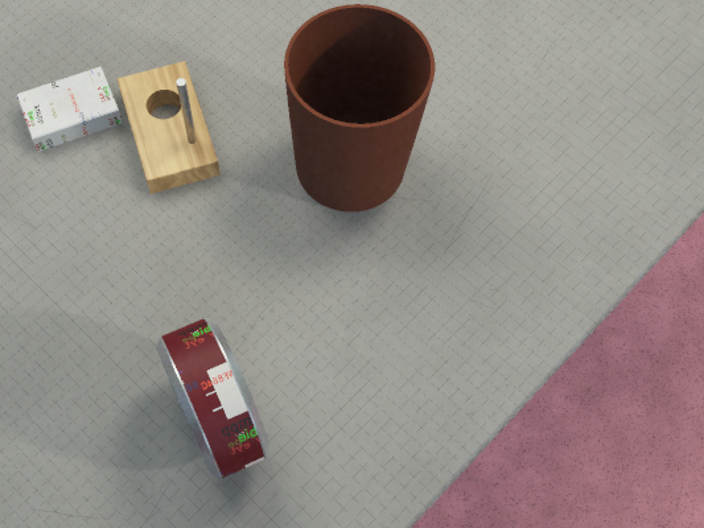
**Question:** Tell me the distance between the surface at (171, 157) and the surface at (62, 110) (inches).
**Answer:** 3.3 in

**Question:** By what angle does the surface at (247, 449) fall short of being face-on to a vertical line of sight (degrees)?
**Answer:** 68 deg

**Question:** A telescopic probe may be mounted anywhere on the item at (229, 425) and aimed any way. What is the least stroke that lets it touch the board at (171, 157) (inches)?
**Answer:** 4.8 in

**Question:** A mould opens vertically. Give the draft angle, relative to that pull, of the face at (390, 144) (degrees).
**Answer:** 3 deg

